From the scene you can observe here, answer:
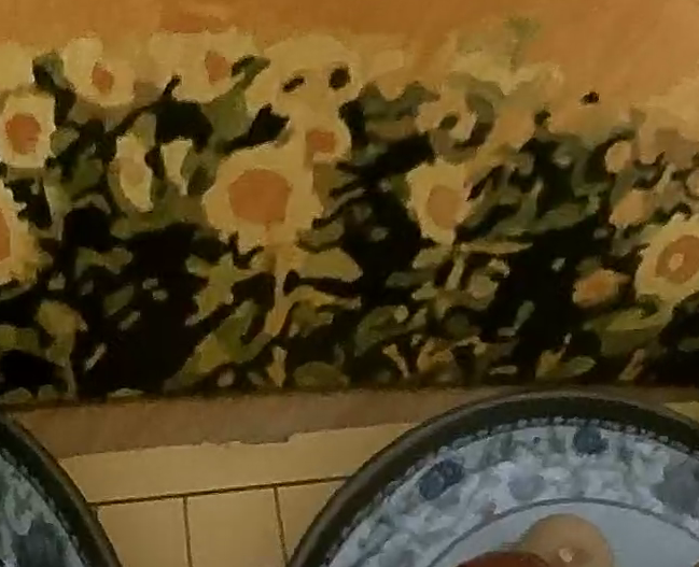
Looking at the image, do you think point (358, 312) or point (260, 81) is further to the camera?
point (358, 312)

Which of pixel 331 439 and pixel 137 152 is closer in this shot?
pixel 137 152

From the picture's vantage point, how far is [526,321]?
0.578ft

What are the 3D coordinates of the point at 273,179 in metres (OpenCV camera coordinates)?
(-0.016, -0.022, 0.136)

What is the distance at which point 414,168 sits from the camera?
5.46 inches

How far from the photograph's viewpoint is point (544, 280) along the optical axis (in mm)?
165

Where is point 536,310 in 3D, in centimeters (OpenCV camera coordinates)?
(5.0, 0.7, 17.3)

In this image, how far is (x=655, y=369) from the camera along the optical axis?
19.8 centimetres

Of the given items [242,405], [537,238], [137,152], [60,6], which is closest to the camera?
[60,6]

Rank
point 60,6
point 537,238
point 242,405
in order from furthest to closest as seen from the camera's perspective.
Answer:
point 242,405
point 537,238
point 60,6

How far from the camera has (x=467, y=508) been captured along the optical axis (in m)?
0.156

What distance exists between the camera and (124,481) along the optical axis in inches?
6.20

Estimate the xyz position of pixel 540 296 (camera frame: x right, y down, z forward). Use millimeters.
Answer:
(50, 3, 169)

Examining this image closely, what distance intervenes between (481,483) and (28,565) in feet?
0.378

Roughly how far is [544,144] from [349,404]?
3.56 inches

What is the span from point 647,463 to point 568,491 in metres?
0.026

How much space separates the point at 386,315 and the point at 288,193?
4.6 centimetres

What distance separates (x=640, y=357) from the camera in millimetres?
193

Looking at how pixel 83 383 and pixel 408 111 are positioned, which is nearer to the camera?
pixel 408 111

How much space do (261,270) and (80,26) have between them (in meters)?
0.071

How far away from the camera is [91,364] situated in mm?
164

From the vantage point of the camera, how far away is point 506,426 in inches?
6.45

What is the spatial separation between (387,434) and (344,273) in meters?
0.048
